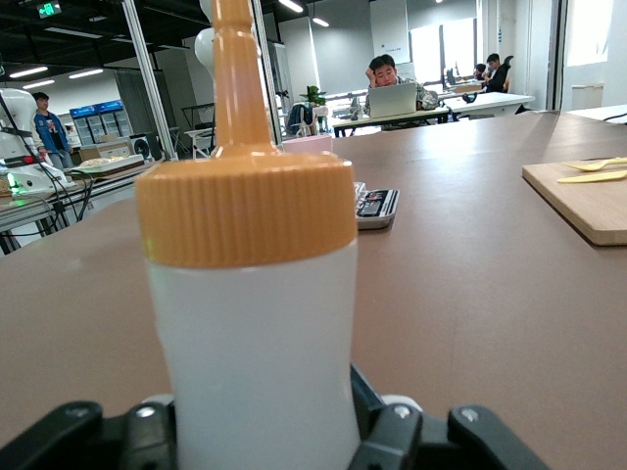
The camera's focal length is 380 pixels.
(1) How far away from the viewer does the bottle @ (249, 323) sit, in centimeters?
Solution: 7.7
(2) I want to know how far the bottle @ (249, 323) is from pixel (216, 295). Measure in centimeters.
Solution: 0.9
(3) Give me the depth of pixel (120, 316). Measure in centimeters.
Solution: 37.7
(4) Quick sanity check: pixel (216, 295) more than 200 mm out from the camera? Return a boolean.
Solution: false
